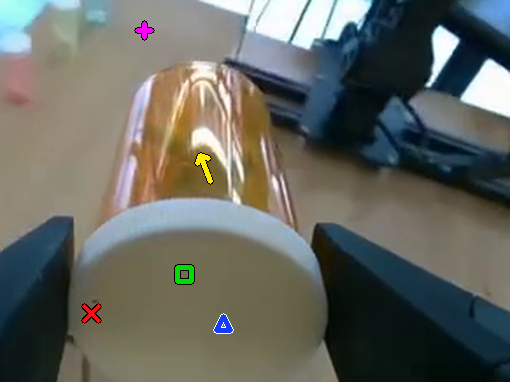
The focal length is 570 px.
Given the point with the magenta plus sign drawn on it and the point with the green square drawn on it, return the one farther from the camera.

As for the point with the magenta plus sign drawn on it and the point with the green square drawn on it, the farther away is the point with the magenta plus sign drawn on it.

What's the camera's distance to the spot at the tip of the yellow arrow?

Measured from the camera, the spot at the tip of the yellow arrow is 0.111 meters away.

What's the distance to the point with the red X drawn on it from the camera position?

The z-distance from the camera to the point with the red X drawn on it is 0.100 meters.

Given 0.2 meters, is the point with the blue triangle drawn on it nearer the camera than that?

Yes

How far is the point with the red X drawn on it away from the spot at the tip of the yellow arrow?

distance from the point with the red X drawn on it to the spot at the tip of the yellow arrow is roughly 0.036 meters

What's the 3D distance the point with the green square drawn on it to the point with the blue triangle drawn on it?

Between the point with the green square drawn on it and the point with the blue triangle drawn on it, the distance is 0.012 meters.

